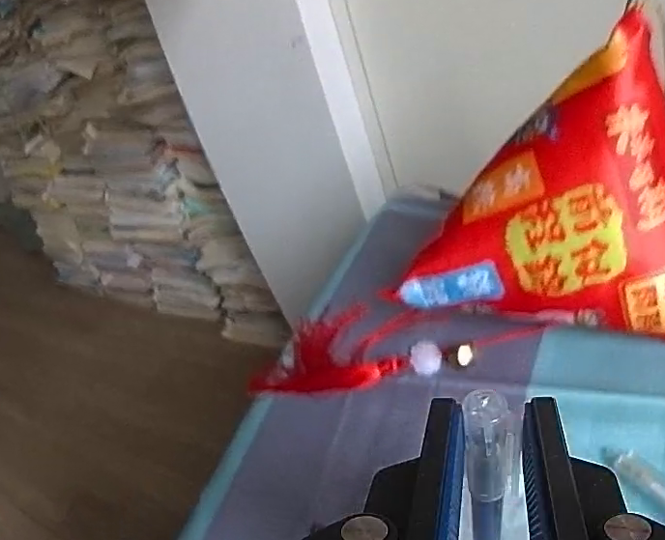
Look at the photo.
Input: Depth-wise, the spot at (351, 123) or the spot at (130, 27): which comes first?
Output: spot at (351, 123)
Input: Which is further off, the spot at (205, 98) or the spot at (148, 269)?
Output: spot at (148, 269)
Input: If I'm looking through this camera, how far away is the spot at (577, 26) (centimetres)? Digits only.
Output: 53.1
